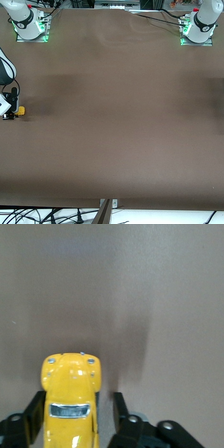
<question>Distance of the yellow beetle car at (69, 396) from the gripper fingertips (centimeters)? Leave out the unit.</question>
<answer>4.6</answer>
